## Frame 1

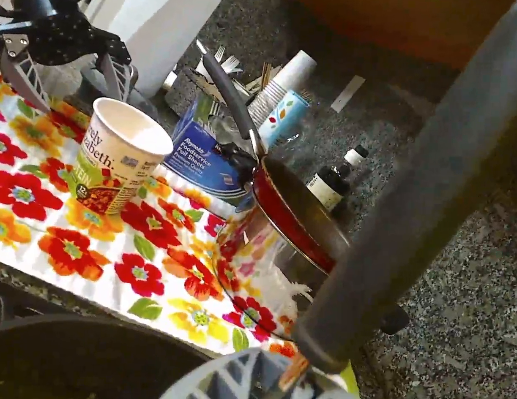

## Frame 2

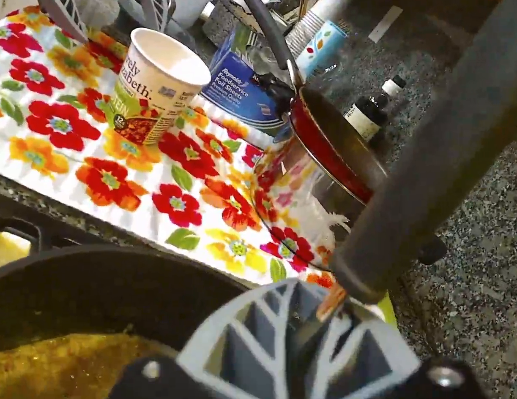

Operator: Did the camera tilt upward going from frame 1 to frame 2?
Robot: No
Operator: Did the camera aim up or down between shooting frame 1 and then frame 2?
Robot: Down
